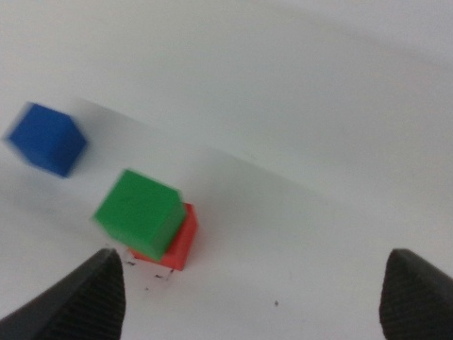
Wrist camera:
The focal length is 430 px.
Looking at this frame, should the TCP go left to align with the matte green cube near (140, 215)? (Y/N) Y
need to line the fingers up with the small matte dark blue cube near (47, 138), which way, left or right? Left
After a 10 cm push forward along its pointing axis, is the end effector still shy of the red cube near (174, 260)? (Y/N) Y
